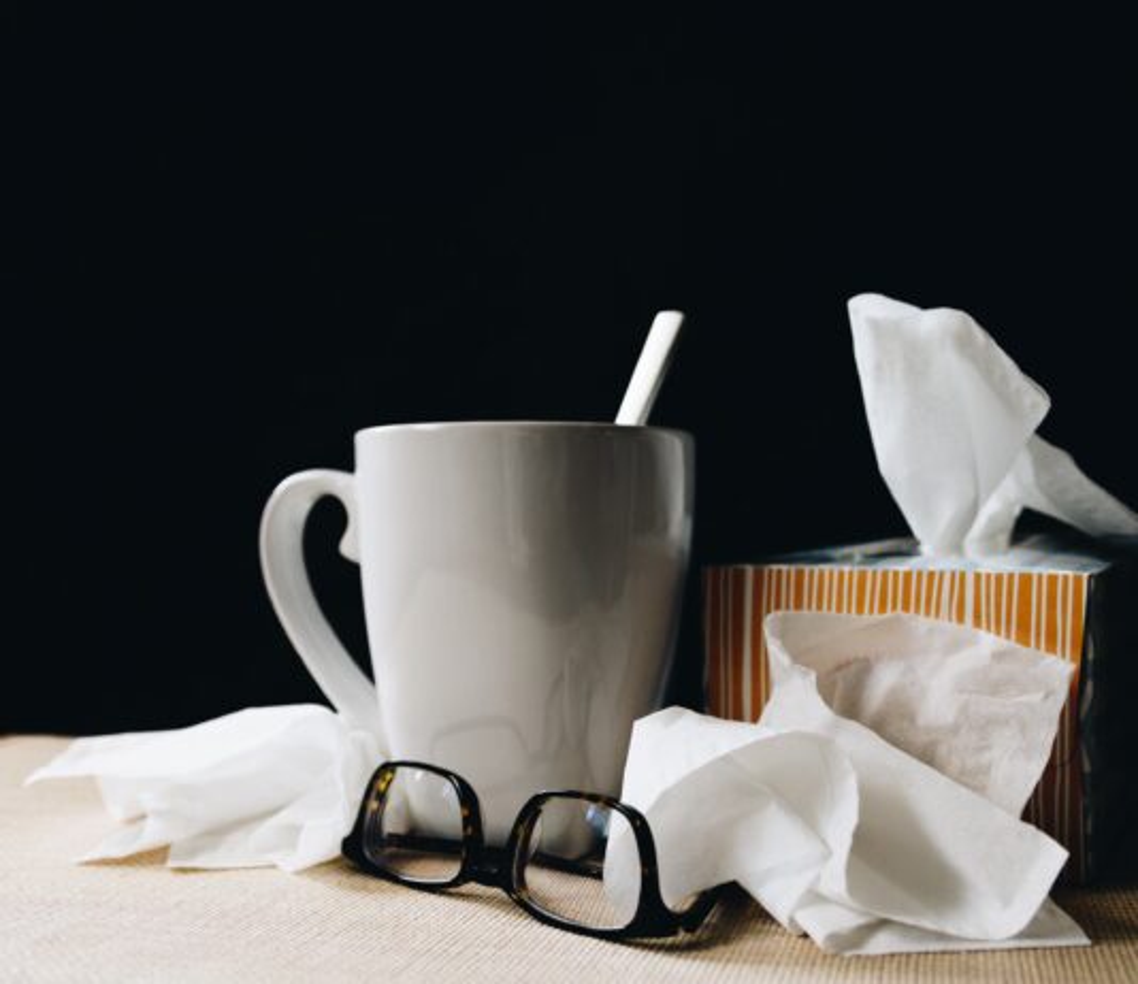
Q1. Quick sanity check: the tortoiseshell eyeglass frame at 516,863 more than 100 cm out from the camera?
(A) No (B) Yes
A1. A

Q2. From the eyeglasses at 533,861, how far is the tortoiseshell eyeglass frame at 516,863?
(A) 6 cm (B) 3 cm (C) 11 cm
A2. B

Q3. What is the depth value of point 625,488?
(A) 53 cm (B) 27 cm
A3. A

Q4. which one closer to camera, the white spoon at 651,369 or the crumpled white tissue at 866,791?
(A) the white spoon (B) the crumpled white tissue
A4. B

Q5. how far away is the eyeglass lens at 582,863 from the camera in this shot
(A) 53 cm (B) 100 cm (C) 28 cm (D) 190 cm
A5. A

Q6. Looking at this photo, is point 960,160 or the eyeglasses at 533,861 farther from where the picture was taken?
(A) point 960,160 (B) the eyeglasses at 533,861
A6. A

